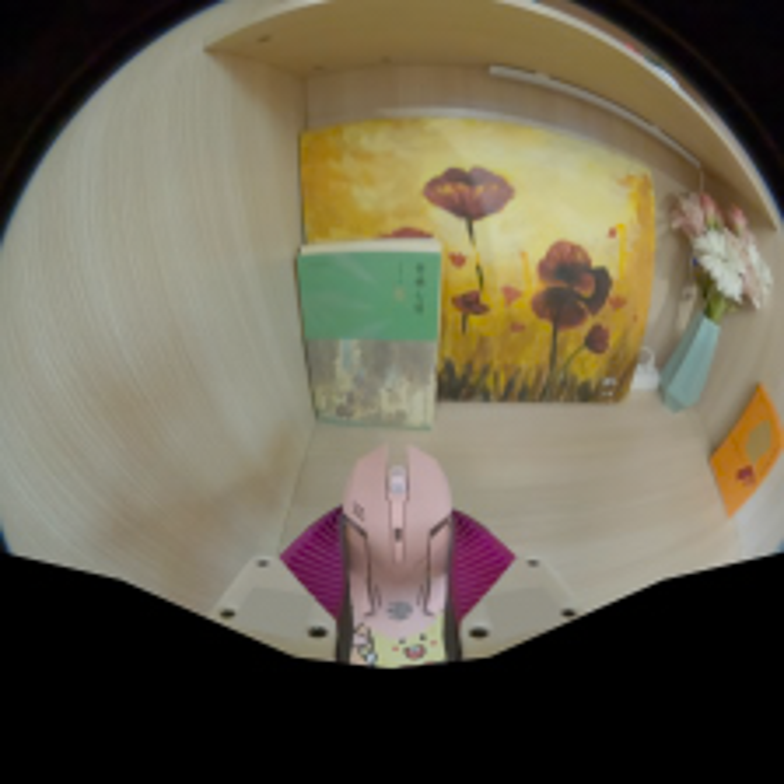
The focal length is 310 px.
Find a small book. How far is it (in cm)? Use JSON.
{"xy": [372, 309], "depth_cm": 34.7}
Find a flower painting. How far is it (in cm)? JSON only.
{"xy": [544, 239], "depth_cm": 31.1}
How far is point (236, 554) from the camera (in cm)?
21.7
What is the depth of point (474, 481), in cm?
35.4
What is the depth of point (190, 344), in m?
0.176
